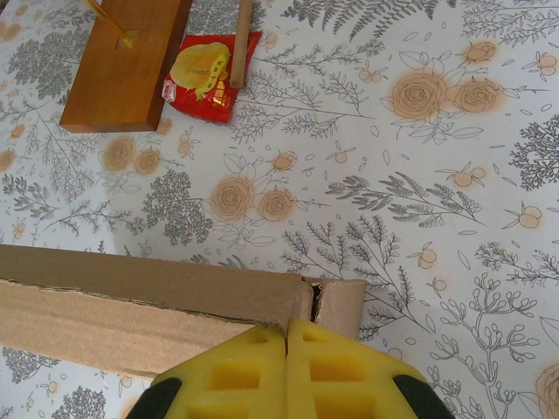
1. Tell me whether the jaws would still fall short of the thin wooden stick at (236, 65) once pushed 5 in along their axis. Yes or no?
Yes
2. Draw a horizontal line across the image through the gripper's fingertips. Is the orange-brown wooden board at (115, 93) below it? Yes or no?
No.
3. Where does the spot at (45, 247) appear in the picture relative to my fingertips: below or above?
In the picture, the spot at (45, 247) is above the fingertips.
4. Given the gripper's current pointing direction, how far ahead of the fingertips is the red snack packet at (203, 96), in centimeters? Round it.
26 cm ahead.
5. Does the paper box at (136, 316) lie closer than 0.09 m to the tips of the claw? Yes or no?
Yes
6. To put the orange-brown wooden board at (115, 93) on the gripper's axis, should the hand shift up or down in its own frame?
In gripper coordinates, the vertical direction toward the orange-brown wooden board at (115, 93) is up.
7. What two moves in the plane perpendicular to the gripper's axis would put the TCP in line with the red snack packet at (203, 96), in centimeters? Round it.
To line the gripper up with the red snack packet at (203, 96) in its own frame, it should move 7 cm to the left and 3 cm up.
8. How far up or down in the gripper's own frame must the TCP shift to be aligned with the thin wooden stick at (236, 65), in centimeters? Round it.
For the arm to point straight at the thin wooden stick at (236, 65), its up/down shift in the gripper's own frame is 6 cm up.
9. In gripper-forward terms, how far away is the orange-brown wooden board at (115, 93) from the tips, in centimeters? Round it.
Looks like 30 cm.
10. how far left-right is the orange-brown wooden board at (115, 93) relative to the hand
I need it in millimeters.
My estimate is 173 mm to the left.
